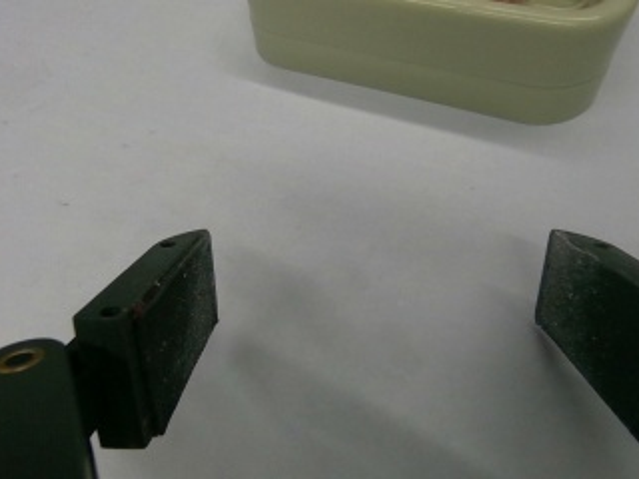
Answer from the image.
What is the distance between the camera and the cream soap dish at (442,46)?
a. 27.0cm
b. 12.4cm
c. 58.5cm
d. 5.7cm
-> b. 12.4cm
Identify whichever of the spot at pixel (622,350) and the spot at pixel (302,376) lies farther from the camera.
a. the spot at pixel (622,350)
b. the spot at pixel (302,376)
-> b. the spot at pixel (302,376)
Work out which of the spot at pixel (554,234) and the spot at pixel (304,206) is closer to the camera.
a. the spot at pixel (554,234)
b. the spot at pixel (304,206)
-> a. the spot at pixel (554,234)
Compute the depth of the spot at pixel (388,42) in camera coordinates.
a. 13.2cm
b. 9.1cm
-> a. 13.2cm
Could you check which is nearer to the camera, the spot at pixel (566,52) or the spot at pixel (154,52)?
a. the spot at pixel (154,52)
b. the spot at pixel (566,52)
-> b. the spot at pixel (566,52)
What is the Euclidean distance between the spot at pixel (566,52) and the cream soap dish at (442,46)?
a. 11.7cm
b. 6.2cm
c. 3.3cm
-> c. 3.3cm
